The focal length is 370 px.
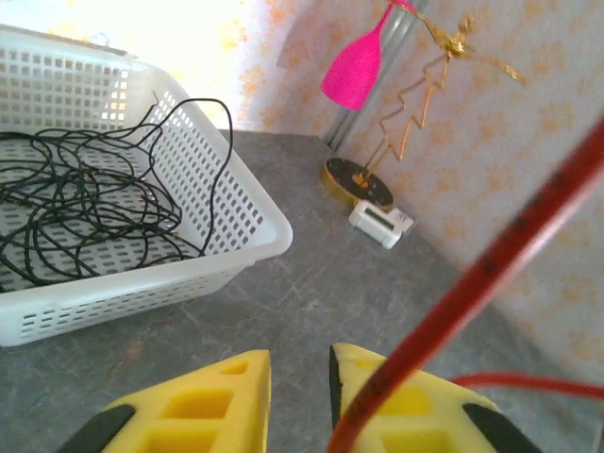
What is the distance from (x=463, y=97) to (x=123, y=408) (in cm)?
75.8

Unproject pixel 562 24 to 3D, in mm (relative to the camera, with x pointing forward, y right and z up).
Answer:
(570, 411, 315)

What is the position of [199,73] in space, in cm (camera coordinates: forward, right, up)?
(57.6, -15.3, 24.1)

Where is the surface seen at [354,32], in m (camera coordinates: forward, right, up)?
(0.703, 0.108, 0.371)

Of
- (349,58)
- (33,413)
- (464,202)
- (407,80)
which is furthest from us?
(407,80)

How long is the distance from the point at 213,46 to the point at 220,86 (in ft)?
0.22

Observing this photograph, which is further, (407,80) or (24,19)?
(407,80)

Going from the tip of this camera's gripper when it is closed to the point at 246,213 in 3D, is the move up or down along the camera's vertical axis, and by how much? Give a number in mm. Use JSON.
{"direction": "up", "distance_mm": 49}

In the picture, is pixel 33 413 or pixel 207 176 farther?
pixel 207 176

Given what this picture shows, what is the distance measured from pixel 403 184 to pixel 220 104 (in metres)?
0.41

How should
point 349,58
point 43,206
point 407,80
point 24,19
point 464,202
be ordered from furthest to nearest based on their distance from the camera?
1. point 407,80
2. point 464,202
3. point 349,58
4. point 24,19
5. point 43,206

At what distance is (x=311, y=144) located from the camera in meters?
0.80

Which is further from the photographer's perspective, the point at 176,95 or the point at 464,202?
the point at 464,202

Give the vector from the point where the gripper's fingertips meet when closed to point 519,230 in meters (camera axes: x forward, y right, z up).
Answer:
(-0.054, 0.023, 0.034)

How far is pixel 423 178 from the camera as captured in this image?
76.1cm

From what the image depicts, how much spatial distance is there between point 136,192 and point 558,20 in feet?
2.21

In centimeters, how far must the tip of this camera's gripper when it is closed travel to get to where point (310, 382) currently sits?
29.5

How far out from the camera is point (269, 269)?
1.501 ft

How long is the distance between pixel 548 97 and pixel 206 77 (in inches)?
21.75

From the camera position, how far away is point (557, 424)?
482mm

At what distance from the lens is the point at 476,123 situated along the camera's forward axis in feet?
2.22

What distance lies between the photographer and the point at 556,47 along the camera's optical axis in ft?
1.90

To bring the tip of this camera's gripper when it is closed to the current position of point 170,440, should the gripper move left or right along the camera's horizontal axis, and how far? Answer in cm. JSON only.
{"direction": "left", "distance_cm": 2.2}

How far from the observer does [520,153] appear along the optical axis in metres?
0.63

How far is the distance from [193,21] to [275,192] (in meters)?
0.27

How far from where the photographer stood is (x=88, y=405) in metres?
0.27

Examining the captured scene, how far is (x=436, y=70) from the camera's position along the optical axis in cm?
71.3
